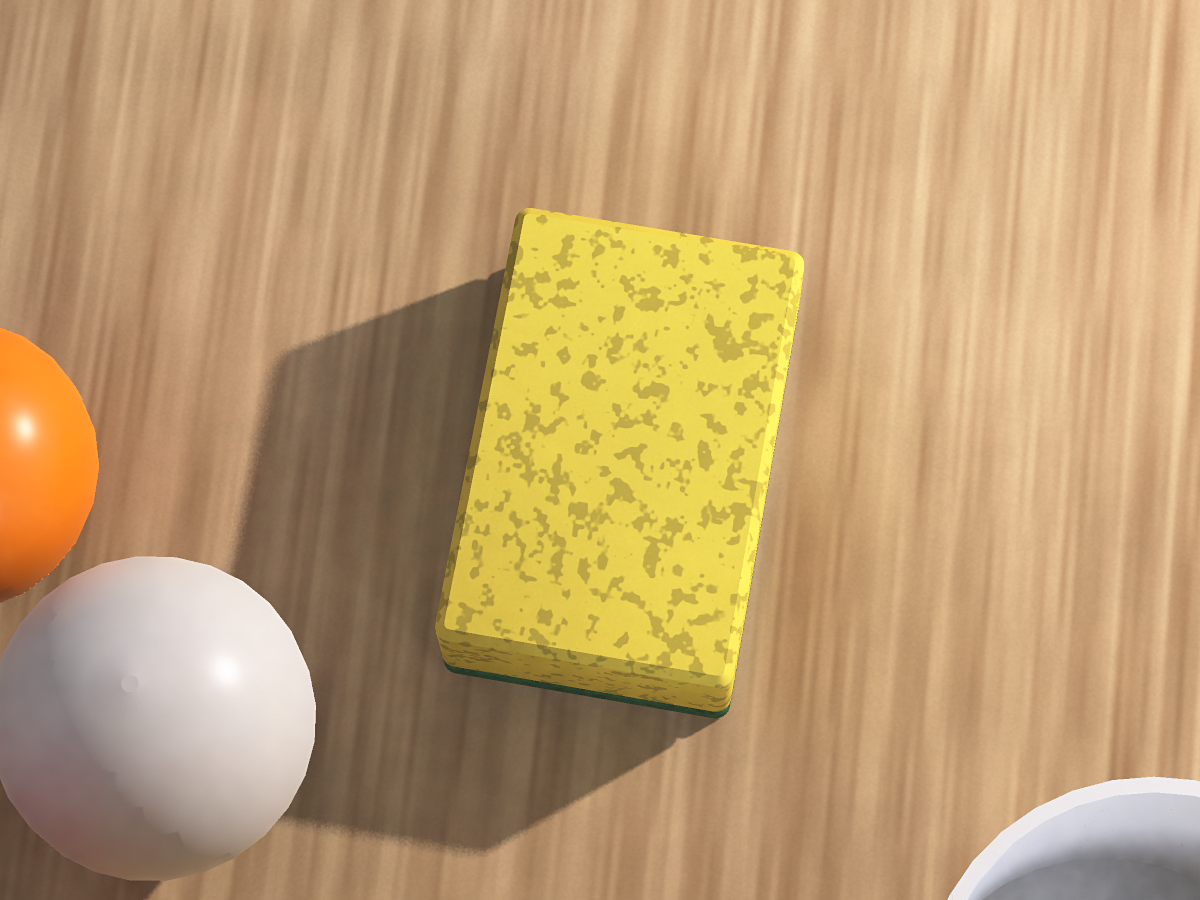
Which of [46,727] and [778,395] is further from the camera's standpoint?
[778,395]

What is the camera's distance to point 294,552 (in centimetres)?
76.3

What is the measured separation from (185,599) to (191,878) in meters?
0.076

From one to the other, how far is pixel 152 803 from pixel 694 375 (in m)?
0.146

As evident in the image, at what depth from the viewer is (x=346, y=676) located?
0.755m

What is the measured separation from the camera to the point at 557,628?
0.721m

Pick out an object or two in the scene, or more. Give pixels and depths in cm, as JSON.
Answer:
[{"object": "ball", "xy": [153, 718], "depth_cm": 68.6}]

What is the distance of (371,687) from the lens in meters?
0.754

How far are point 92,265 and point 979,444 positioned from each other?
201 mm

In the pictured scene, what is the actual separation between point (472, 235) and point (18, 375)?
4.50 inches

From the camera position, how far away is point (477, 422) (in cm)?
73.5

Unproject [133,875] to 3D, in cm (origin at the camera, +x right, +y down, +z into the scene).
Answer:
(-9.4, 8.6, 70.7)

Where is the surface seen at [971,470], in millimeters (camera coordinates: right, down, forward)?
(81, 4, 766)

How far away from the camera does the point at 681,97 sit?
79.1 centimetres

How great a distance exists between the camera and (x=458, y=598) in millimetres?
723

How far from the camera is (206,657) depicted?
69.2 centimetres

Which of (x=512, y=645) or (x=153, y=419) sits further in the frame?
(x=153, y=419)

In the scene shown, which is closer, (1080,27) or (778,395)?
(778,395)
